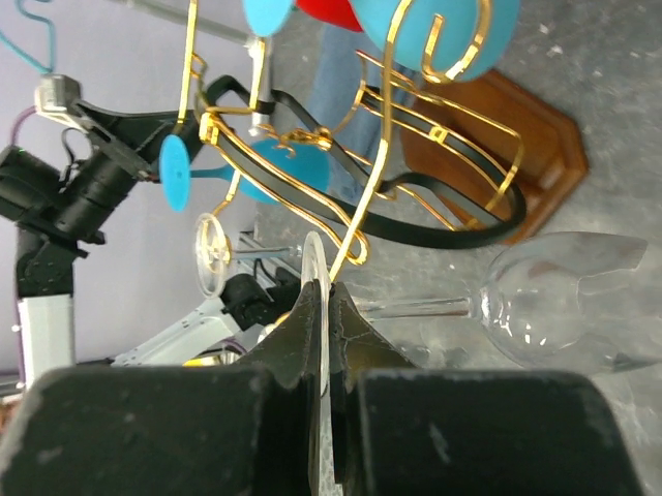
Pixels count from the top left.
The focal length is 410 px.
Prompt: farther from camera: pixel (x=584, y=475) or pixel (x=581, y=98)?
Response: pixel (x=581, y=98)

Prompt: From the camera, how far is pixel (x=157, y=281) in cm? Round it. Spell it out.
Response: ninety centimetres

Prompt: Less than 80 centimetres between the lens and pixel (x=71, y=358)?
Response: yes

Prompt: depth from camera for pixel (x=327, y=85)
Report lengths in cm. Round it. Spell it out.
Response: sixty-two centimetres

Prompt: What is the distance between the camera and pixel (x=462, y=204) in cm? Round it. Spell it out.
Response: thirty centimetres

